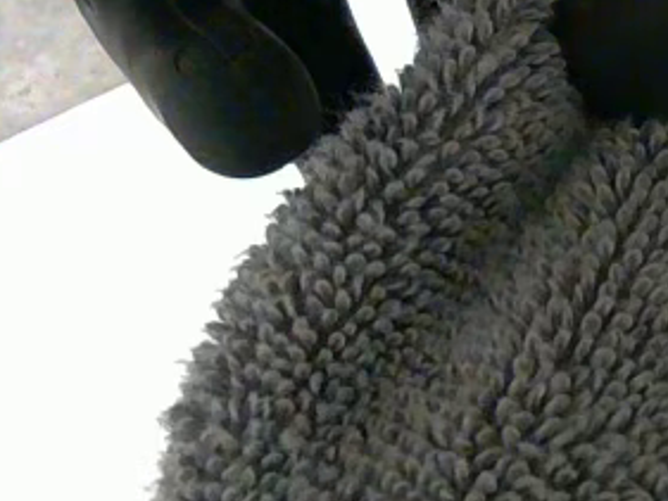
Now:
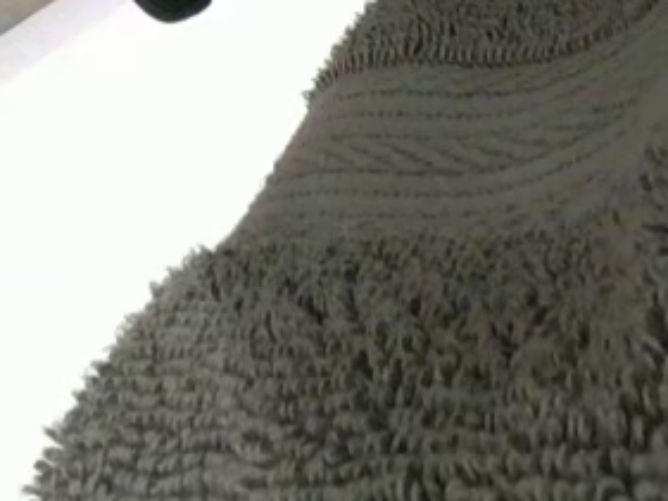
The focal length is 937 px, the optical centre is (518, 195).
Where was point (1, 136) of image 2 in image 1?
out of view
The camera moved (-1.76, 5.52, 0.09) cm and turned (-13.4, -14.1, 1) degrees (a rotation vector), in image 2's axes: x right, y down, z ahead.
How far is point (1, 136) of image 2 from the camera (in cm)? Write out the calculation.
In image 1: out of view, so can't triangulate
Estimated depth ≈ 40.5 cm
